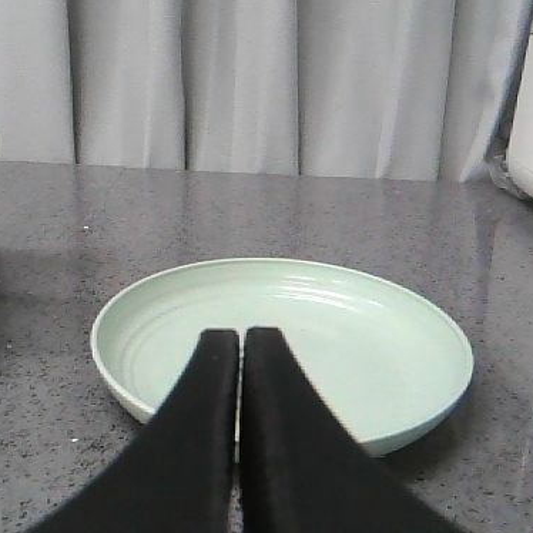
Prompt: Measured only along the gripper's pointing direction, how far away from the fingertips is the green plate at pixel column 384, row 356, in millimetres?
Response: 228

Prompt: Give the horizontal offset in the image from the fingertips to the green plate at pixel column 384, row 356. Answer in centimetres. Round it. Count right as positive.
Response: +8

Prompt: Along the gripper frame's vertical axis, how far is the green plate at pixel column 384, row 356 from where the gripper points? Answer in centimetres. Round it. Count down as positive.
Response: +15

